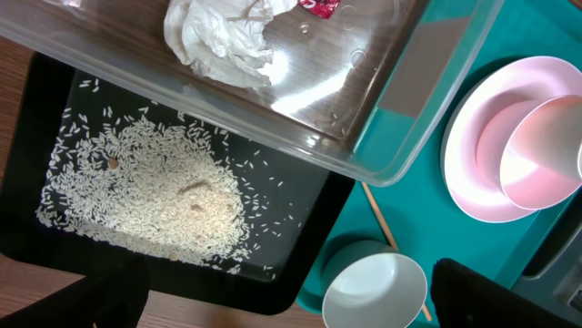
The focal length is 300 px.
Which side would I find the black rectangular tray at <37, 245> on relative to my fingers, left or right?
Left.
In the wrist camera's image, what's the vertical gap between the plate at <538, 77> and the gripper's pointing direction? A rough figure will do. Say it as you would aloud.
Up nineteen millimetres.
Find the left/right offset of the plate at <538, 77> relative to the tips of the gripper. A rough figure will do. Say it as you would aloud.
Right two hundred sixty millimetres.
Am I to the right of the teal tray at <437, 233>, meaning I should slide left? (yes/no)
No.
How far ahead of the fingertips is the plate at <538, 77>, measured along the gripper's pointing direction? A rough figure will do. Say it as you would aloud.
Two hundred forty-six millimetres.
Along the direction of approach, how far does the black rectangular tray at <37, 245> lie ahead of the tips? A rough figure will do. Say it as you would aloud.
One hundred forty-one millimetres.
